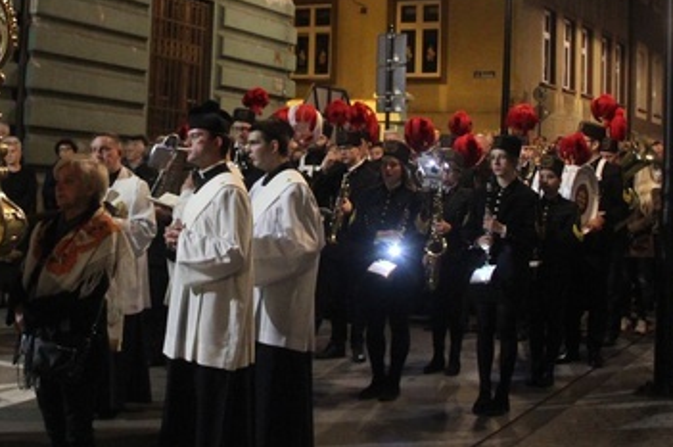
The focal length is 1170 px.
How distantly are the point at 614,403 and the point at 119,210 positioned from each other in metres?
4.54

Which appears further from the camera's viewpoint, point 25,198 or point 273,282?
point 25,198

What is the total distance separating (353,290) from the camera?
35.0 feet

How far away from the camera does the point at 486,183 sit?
35.4ft

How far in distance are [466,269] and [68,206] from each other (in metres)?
5.81

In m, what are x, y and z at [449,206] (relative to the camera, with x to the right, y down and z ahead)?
(1.00, -0.16, 10.48)

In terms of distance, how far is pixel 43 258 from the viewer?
5.71 m

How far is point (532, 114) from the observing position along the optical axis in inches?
501

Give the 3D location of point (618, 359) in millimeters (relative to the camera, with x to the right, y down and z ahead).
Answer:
(2812, 1351, 11995)

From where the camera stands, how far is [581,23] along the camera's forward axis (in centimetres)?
3376

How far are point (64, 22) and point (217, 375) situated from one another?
34.2 ft

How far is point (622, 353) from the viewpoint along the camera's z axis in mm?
12368

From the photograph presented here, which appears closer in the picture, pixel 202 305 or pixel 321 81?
pixel 202 305

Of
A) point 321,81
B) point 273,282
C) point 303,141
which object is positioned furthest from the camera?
point 321,81

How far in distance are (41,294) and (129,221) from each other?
276 centimetres

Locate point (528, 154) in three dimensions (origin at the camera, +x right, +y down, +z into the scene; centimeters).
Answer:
(251, -91, 1552)

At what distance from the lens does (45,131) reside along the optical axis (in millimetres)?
15634

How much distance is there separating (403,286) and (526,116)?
11.7 feet

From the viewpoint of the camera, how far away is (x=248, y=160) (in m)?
8.12

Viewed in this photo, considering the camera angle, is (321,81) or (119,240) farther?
(321,81)

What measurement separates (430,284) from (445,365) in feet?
3.55

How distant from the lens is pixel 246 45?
20.0 m

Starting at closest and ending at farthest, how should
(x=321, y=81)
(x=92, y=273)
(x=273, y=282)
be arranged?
1. (x=92, y=273)
2. (x=273, y=282)
3. (x=321, y=81)
